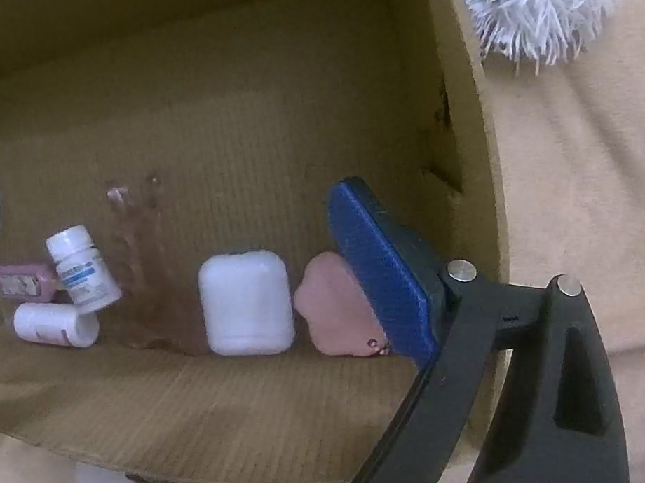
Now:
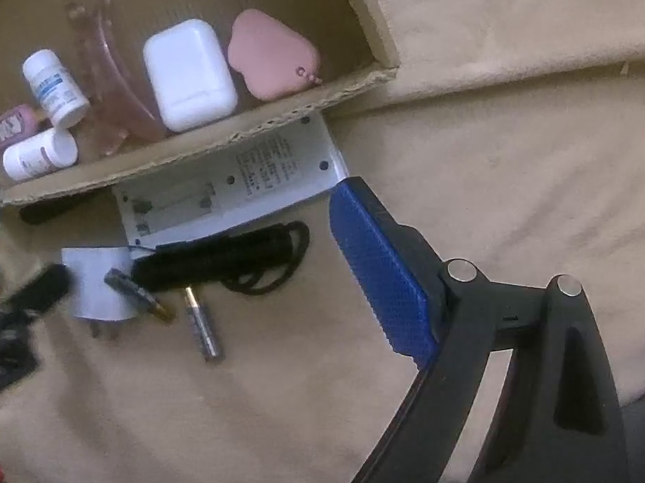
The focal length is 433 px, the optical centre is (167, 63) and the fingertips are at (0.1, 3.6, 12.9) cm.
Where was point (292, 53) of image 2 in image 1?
[368, 320]
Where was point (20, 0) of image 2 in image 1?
[49, 148]
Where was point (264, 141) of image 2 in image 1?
[315, 392]
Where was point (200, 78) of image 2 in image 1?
[261, 321]
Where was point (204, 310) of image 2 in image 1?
out of view
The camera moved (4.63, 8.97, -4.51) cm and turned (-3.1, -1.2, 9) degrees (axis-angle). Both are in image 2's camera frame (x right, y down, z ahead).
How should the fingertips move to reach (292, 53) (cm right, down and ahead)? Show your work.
Match in image 1: (368, 320)
Lens distortion: too large to triangulate
Depth by eye ≈ 19.1 cm
Right of the camera ≈ 5.7 cm
Down from the camera ≈ -0.4 cm
From the fingertips = (right, down, depth) - fingertips = (5.7, -0.4, 19.1) - (0.1, 3.6, 12.9) = (5.6, -4.0, 6.2) cm
Between the fingers? no
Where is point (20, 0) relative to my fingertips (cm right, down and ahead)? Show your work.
Match in image 1: (49, 148)
Lens distortion: small
Without the rotation = (49, 148) rotated by (3.1, 1.2, -9) degrees = (72, 140)
Shift in y = 140 - 0 = 140 px
Pixels from centre = 140 - 63 = 77 px
Depth = (focal length × move down - pixels from centre × move ahead) / shift = (433 × 8.97 - 77 × (-4.51)) / 140 = (3884.01 - (-347.27)) / 140 = 4231.28 / 140 = 30.2 cm
Right of the camera ≈ -10.7 cm
Down from the camera ≈ -4.6 cm
From the fingertips = (right, down, depth) - fingertips = (-10.7, -4.6, 30.2) - (0.1, 3.6, 12.9) = (-10.8, -8.2, 17.3) cm
Between the fingers? no
